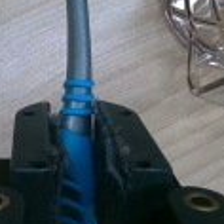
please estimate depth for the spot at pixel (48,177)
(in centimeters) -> The distance between the lens and the spot at pixel (48,177) is 7.7 centimeters.
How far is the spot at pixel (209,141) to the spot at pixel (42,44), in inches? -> The segment joining the spot at pixel (209,141) and the spot at pixel (42,44) has a length of 3.3 inches.
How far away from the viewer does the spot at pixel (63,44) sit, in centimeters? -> From where the picture was taken, the spot at pixel (63,44) is about 18.2 centimeters away.
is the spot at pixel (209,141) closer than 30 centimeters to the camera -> Yes.
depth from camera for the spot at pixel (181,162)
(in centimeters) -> Seen from the camera, the spot at pixel (181,162) lies at a depth of 18.1 centimeters.
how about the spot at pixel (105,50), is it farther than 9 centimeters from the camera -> Yes.
